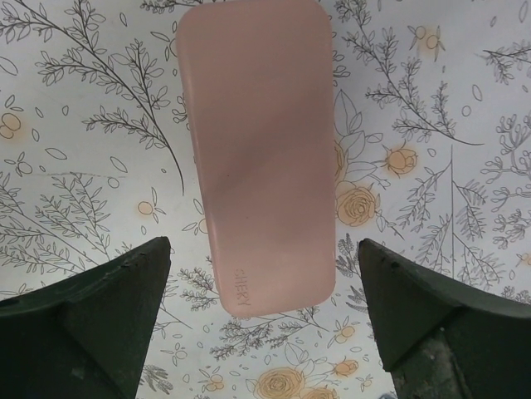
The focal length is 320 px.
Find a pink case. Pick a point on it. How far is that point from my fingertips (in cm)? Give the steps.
Where the fingertips would meet: at (262, 244), depth ≈ 14.9 cm
Pink case: at (255, 57), depth ≈ 14.1 cm
Ahead = object depth − fingertip depth = 14.1 − 14.9 = -0.8 cm
Right of the fingertips ≈ -0.3 cm
Down from the fingertips ≈ -8.3 cm
Straight-line distance = √(ahead² + right² + down²) = √((-0.8)² + (-0.3)² + (-8.3)²) = 8.3 cm
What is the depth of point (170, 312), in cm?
21.9
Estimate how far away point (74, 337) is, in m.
0.076
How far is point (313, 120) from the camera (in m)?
0.154
